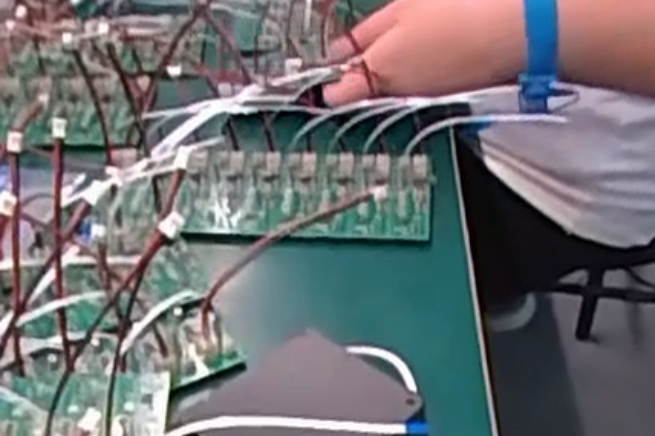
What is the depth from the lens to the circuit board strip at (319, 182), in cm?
64.5
